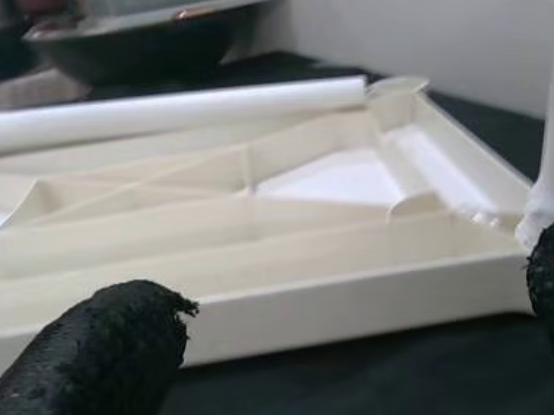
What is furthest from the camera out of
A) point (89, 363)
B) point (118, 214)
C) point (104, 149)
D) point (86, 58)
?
point (86, 58)

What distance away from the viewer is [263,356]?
26.4 centimetres

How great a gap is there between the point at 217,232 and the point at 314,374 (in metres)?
0.13

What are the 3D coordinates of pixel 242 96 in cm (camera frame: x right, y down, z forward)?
(-2.7, -8.9, 49.2)

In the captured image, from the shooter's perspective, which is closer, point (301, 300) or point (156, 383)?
point (156, 383)

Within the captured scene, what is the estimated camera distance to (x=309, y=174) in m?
0.46

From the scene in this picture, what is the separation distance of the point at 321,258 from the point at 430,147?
0.690 ft

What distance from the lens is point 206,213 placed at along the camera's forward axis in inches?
14.05

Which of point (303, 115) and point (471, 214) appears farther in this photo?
point (303, 115)

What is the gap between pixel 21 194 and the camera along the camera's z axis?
446 millimetres

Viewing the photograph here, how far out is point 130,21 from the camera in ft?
2.49

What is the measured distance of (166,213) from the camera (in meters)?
0.36

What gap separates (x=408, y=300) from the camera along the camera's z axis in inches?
10.47

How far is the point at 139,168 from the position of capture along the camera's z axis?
1.465 ft

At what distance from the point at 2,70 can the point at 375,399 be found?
858 millimetres

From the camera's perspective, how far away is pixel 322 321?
0.27m

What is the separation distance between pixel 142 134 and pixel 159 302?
418 millimetres

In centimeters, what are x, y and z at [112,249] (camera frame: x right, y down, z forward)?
(-9.4, 2.5, 34.8)

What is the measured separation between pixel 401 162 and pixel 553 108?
182 mm

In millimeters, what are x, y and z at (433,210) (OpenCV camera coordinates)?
(83, 2, 310)

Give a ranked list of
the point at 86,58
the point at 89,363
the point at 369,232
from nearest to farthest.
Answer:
the point at 89,363 → the point at 369,232 → the point at 86,58

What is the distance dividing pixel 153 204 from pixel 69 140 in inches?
5.69
